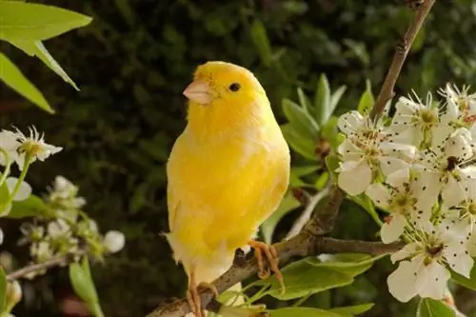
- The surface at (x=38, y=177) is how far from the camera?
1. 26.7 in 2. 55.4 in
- 1.
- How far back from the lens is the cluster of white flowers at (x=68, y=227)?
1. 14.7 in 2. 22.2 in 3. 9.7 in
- 2.
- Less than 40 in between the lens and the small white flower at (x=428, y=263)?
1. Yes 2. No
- 1.
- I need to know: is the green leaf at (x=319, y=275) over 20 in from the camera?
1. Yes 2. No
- 2.
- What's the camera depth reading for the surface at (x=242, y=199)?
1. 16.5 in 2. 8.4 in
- 1.
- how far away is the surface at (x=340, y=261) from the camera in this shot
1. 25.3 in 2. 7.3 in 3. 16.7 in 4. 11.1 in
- 3.
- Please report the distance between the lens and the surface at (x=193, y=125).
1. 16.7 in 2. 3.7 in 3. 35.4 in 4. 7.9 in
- 1.
